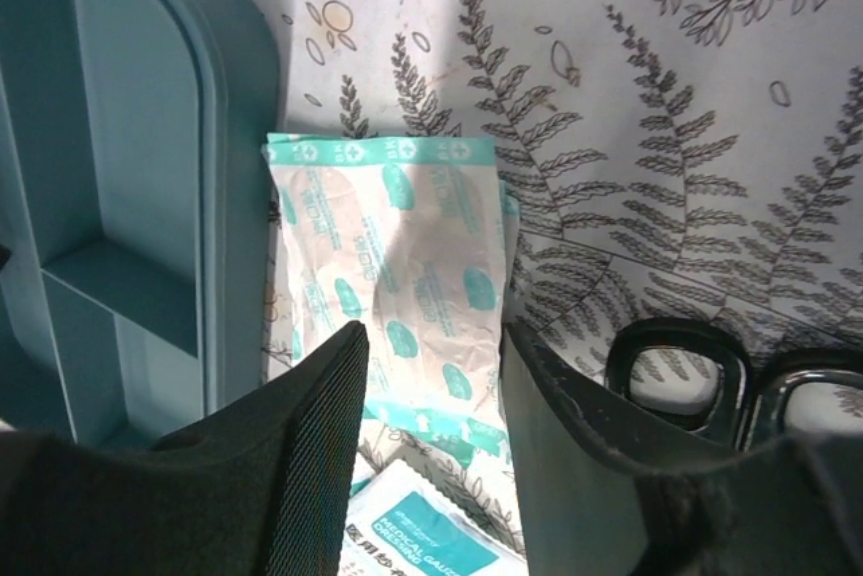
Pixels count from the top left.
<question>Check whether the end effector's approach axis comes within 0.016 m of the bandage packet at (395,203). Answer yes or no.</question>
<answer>no</answer>
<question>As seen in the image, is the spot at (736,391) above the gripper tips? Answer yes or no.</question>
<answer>No.</answer>
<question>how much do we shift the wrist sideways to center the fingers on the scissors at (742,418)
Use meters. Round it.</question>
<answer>Estimate: 0.07 m to the right.</answer>
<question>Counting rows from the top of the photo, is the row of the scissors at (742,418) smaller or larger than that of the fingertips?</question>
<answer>The row number is larger for the scissors at (742,418).</answer>
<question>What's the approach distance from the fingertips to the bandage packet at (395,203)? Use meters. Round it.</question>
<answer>Close to 0.02 m.</answer>
